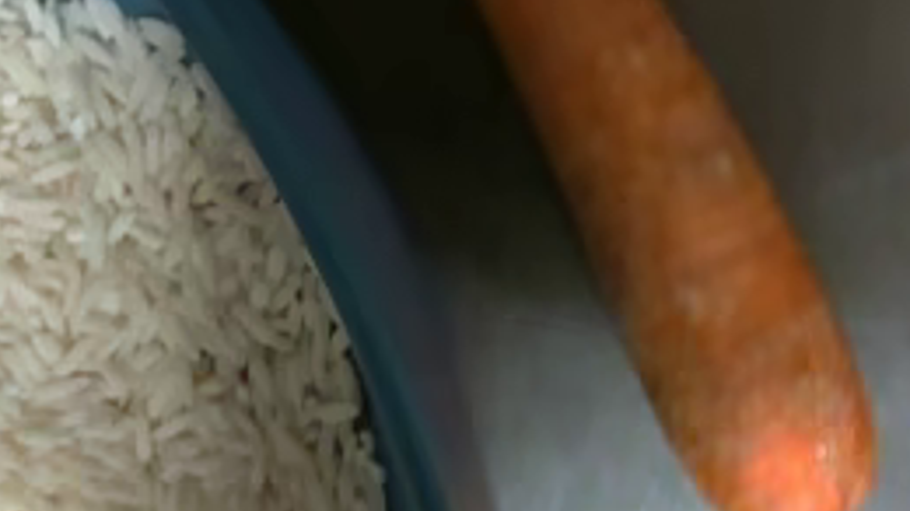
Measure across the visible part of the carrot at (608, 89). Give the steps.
Real span ≈ 2.3 cm
Edges: (536, 122), (690, 53)
Span in pixels = sqrt((690 - 536)^2 + (122 - 53)^2) = 169 px
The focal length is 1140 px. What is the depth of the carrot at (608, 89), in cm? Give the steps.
Distance from the camera = focal length * real span / span in pixels = 1140 * 2.3 / 169 = 15.5 cm
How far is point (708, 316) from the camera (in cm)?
15.6
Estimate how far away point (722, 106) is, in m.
0.161
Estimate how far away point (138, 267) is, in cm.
15.0
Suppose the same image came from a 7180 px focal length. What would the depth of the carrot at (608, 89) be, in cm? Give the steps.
Distance from the camera = focal length * real span / span in pixels = 7180 * 2.3 / 169 = 97.7 cm
